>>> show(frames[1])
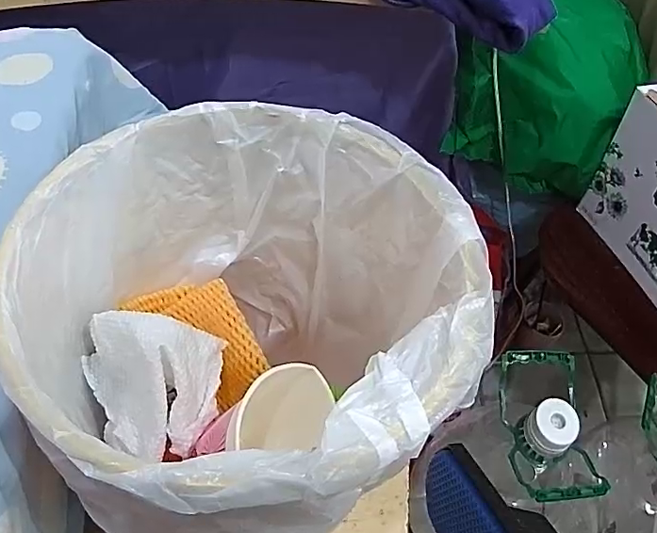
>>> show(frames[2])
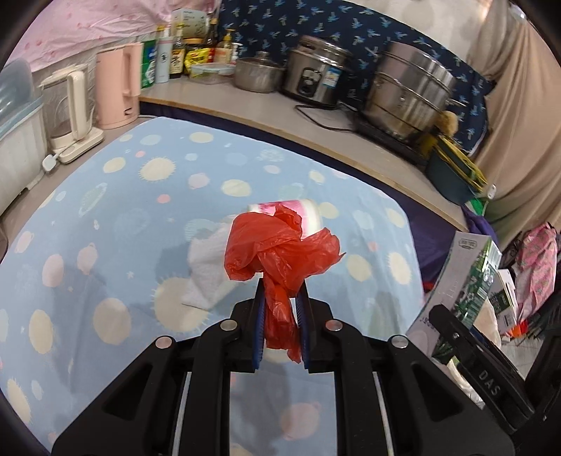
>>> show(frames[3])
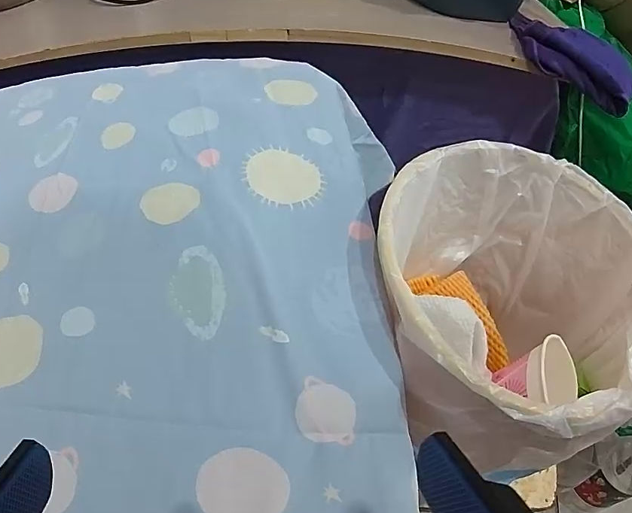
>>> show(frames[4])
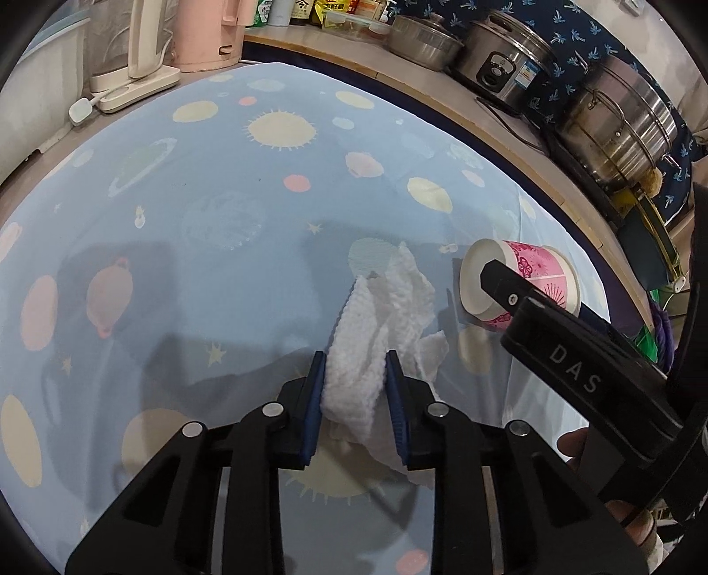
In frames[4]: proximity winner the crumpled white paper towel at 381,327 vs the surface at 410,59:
The crumpled white paper towel at 381,327
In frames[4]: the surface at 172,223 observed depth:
13.3cm
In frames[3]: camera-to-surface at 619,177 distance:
69.1cm
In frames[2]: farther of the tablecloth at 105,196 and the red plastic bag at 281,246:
The tablecloth
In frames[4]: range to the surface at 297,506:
8.8cm
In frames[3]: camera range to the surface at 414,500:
22.6cm
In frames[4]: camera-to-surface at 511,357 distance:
16.9cm
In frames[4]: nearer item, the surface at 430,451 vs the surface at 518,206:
The surface at 430,451
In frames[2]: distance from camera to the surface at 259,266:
11.3cm
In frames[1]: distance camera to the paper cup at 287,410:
30.6cm
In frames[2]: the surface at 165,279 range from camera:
20.9cm
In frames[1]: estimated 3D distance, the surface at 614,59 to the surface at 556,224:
25.2cm
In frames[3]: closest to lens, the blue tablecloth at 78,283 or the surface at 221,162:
The blue tablecloth at 78,283
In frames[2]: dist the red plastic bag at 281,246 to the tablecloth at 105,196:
30.7cm
